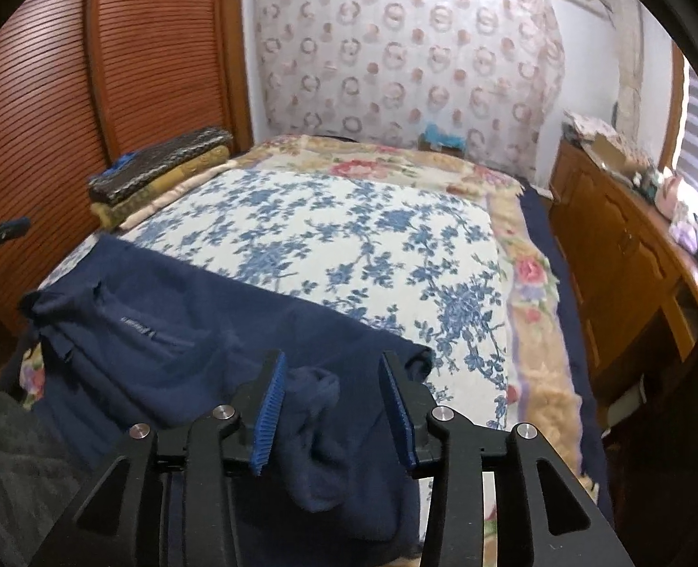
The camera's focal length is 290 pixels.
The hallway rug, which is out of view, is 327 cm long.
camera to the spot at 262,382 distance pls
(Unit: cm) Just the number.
8.9
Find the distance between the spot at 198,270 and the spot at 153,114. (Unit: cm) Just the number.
102.8
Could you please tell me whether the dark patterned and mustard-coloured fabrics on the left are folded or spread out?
Folded
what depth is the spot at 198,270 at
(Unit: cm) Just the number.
29.6
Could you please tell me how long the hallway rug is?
327 cm
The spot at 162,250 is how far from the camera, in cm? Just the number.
34.9
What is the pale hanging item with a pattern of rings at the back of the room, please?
A curtain
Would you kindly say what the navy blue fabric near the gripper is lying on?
The navy blue fabric is lying on the bed, over the white cloth with blue flowers.
